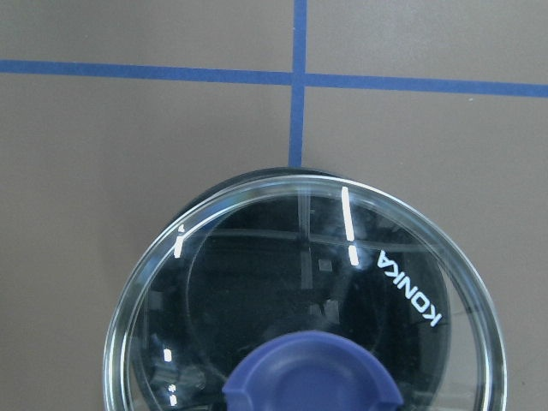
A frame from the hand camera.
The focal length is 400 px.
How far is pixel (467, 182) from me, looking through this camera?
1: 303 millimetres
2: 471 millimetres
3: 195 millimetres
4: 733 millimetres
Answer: 1
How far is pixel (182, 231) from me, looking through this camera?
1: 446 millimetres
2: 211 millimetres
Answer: 2
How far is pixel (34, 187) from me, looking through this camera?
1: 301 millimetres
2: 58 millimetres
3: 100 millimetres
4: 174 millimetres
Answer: 1
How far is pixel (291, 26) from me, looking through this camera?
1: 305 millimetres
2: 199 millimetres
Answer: 1
